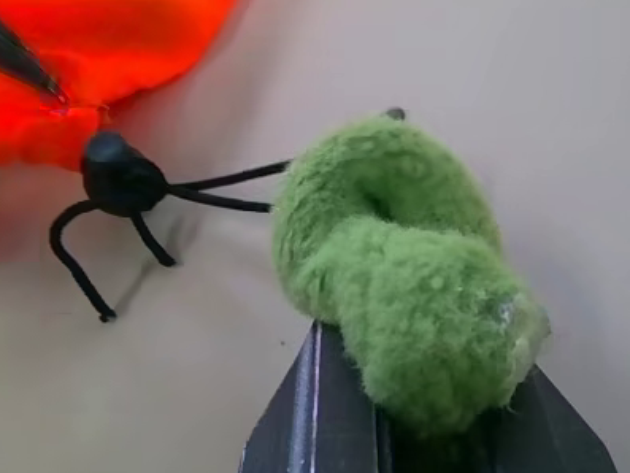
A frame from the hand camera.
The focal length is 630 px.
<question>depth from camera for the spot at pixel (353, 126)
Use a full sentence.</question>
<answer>The spot at pixel (353, 126) appears at a camera distance of 0.093 m.</answer>
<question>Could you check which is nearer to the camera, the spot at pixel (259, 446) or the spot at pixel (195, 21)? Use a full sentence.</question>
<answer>Looking at the spot at pixel (259, 446) and the spot at pixel (195, 21), the camera sits closer to the spot at pixel (259, 446).</answer>
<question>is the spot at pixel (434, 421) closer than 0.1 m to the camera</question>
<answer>Yes</answer>
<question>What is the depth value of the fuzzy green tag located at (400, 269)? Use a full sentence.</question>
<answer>The depth at the fuzzy green tag located at (400, 269) is 0.068 m.</answer>
